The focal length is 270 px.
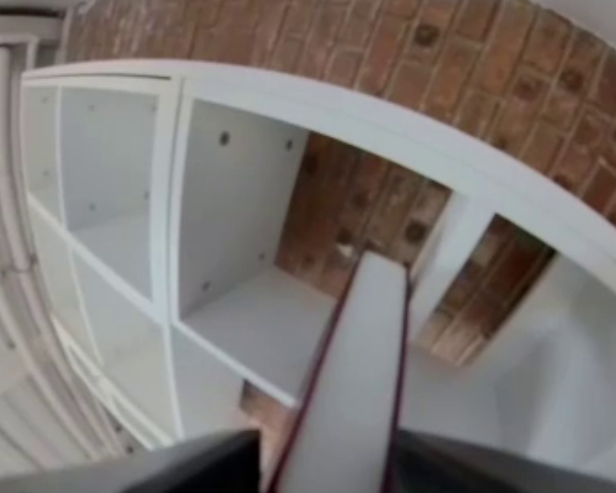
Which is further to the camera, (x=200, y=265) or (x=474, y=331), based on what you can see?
(x=474, y=331)

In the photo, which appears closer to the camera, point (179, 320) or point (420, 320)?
point (420, 320)

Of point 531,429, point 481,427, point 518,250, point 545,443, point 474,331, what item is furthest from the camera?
point 474,331

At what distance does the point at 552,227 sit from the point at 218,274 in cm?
34.8

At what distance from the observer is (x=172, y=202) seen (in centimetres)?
25.0

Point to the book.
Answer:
(343, 406)

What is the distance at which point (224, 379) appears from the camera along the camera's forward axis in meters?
0.562

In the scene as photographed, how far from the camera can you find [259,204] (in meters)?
0.372

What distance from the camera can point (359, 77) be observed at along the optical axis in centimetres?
42.4

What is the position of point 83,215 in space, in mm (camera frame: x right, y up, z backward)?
(-416, 77, -429)

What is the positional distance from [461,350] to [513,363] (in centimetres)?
11.9

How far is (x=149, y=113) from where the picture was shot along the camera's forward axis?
473mm

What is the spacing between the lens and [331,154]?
0.479 meters

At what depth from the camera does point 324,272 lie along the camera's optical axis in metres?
0.544

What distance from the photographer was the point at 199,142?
0.234 metres

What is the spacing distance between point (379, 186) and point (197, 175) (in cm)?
30.5

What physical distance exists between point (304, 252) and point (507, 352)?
415 mm

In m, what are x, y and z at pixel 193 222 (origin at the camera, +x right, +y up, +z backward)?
(-0.118, 0.028, -0.272)
